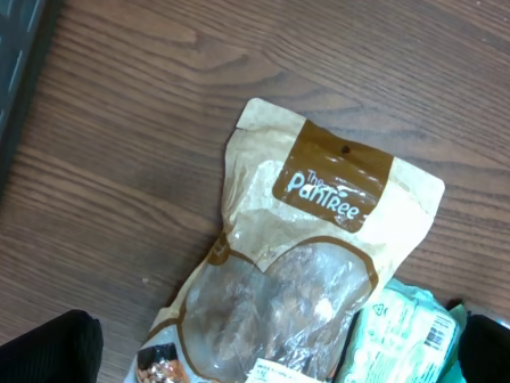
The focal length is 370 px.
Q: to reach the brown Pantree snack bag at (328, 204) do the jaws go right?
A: yes
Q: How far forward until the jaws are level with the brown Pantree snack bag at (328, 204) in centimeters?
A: ~15.4 centimeters
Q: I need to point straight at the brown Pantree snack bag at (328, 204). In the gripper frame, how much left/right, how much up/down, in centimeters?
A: right 3.6 centimeters, down 4.0 centimeters
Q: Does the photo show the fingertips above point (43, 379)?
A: yes
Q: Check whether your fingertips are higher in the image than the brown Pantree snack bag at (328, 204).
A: no
